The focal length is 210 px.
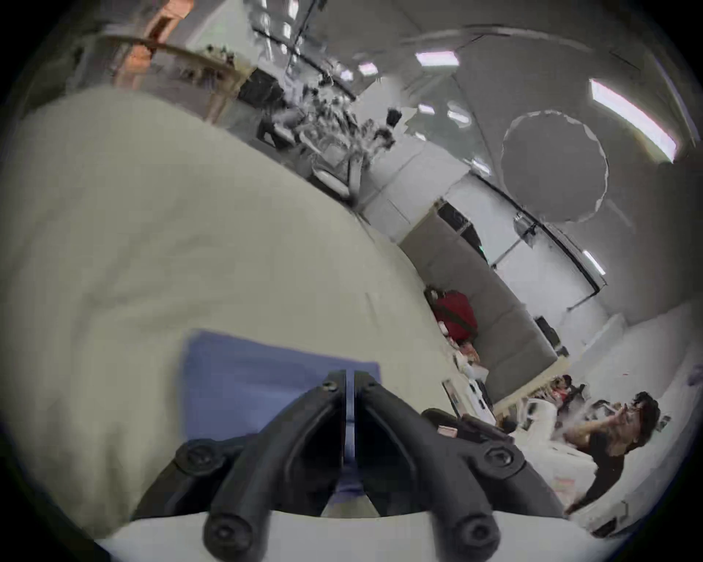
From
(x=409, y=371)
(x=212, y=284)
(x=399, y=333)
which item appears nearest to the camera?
(x=212, y=284)

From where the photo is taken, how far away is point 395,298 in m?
0.69

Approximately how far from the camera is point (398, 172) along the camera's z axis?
3.14m

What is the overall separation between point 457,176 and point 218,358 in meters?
3.13

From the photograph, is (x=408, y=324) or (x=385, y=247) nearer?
(x=408, y=324)

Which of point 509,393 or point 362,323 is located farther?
point 509,393

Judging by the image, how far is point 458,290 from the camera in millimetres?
974

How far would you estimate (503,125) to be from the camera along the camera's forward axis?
13.114 ft

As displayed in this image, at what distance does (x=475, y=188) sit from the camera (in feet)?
21.03

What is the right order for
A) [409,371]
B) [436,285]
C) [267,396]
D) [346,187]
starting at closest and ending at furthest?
[267,396]
[409,371]
[436,285]
[346,187]

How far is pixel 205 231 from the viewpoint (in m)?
0.28

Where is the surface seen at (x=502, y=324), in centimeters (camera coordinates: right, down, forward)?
(67.6, 19.2, 76.4)

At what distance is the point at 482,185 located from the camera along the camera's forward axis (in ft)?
20.41

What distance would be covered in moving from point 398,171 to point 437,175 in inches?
30.69

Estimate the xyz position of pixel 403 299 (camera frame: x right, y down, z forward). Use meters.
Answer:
(0.187, 0.066, 0.732)

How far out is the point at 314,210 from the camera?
0.72 metres

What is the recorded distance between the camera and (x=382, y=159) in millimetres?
3498

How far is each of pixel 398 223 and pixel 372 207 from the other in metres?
0.67

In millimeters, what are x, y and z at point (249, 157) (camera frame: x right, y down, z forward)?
(-391, -474, 640)

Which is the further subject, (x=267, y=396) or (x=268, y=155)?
(x=268, y=155)

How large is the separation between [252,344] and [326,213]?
0.67 m

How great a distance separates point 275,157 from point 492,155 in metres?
7.99

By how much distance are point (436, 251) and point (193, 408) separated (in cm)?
123.4
